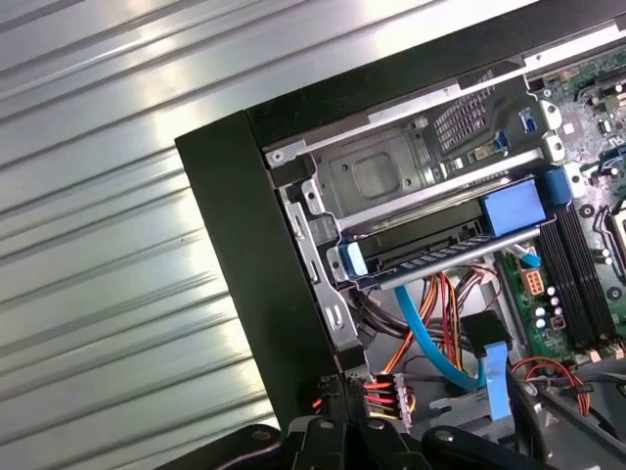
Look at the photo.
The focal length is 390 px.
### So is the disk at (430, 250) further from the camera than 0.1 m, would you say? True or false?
True.

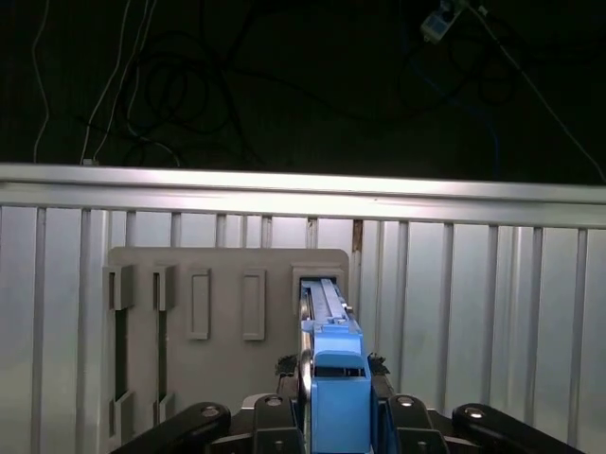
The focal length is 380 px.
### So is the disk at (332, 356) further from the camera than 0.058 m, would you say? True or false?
True.

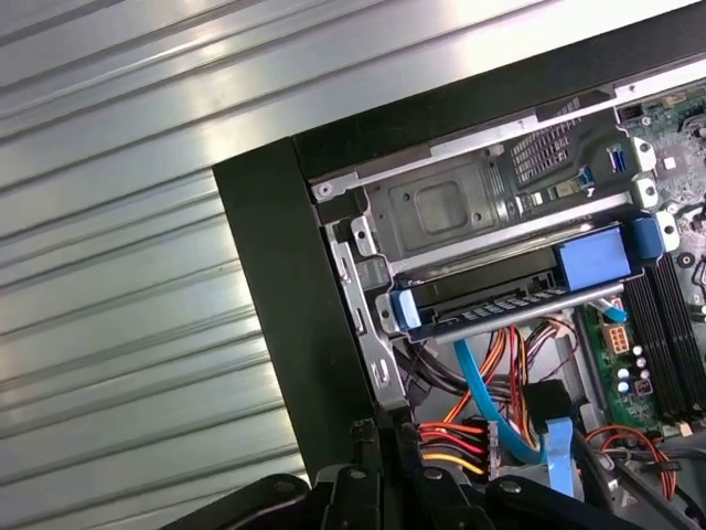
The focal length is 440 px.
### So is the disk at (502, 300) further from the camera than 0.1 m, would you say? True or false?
True.

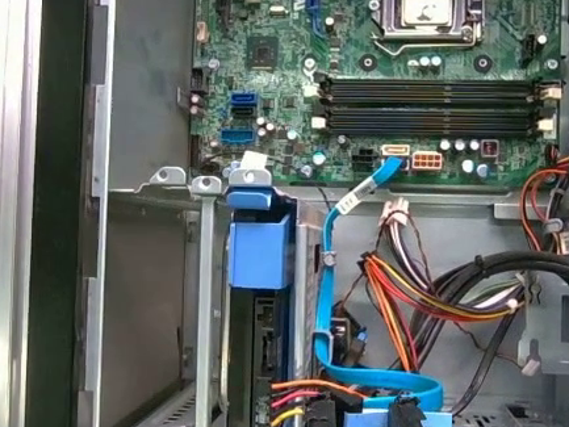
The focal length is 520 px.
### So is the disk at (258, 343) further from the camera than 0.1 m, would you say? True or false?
True.

